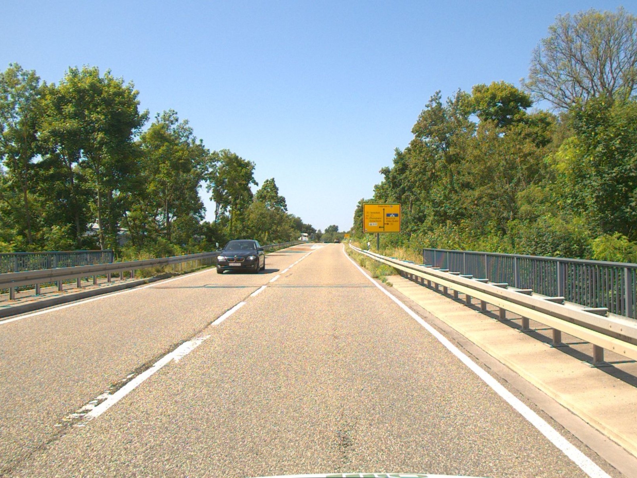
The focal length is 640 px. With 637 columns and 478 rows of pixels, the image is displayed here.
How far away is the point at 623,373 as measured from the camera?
6.48m

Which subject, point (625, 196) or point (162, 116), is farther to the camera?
point (162, 116)

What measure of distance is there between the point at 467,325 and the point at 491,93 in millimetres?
40970

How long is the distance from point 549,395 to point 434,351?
255cm

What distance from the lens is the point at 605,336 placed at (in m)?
6.16

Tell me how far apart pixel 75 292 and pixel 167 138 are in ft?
126

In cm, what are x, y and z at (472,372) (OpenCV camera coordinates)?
(173, 143, 718)

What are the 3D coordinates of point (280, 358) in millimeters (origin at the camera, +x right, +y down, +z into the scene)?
(-463, 1398, 7941)

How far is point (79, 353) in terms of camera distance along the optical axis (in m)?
8.40

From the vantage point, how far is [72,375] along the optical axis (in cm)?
705

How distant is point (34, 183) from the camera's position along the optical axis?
148 ft

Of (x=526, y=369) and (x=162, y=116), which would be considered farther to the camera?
(x=162, y=116)

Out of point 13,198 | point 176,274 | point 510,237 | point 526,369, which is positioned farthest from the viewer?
point 13,198

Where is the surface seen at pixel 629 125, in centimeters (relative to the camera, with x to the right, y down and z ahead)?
(1306, -456, 2655)

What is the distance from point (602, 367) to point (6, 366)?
22.0 feet

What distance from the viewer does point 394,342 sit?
931 centimetres

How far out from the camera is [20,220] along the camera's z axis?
132 feet

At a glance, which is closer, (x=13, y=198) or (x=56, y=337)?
(x=56, y=337)

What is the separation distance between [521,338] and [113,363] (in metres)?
5.37

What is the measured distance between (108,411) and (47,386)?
124cm

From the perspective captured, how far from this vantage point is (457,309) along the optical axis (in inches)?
493

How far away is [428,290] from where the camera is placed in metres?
17.1

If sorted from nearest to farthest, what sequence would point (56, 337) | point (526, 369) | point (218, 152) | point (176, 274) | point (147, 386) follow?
point (147, 386) < point (526, 369) < point (56, 337) < point (176, 274) < point (218, 152)
